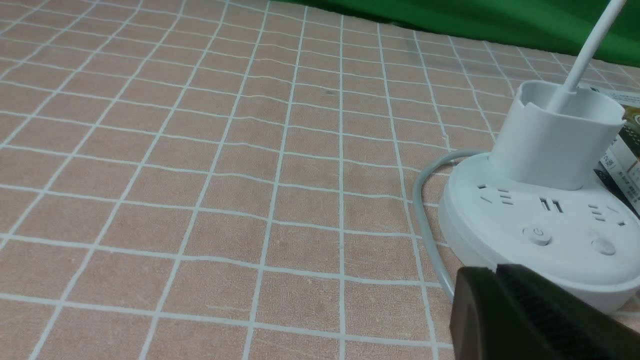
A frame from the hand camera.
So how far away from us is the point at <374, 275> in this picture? 28.0 cm
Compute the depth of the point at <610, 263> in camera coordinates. 27.2 cm
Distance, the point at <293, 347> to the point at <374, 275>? 7.1 cm
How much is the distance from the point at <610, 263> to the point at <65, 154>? 37.7 cm
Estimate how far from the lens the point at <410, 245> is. 30.4 cm
